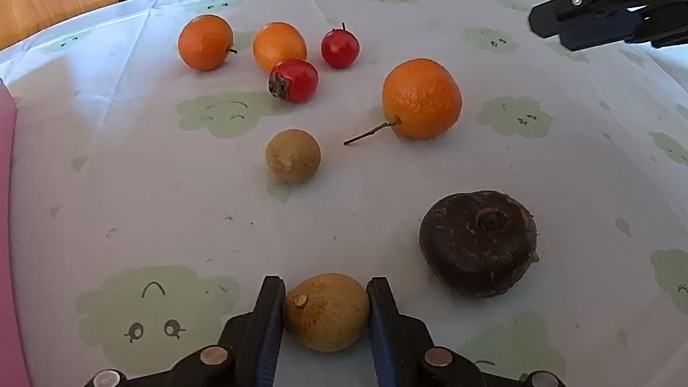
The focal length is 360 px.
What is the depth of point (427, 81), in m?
0.163
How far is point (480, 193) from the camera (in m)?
0.131
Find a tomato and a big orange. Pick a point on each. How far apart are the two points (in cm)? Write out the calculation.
Tomato: pixel (291, 82), depth ≈ 19.1 cm
Big orange: pixel (275, 42), depth ≈ 20.8 cm
Difference in the image plane ≈ 3.5 cm
Depth difference = 20.8 − 19.1 = 1.7 cm
Total distance = √(difference in the image plane² + depth difference²) = √(3.5² + 1.7²) = 3.9 cm
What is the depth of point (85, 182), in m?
0.158
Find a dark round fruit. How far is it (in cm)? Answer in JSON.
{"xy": [476, 239], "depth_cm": 11.5}
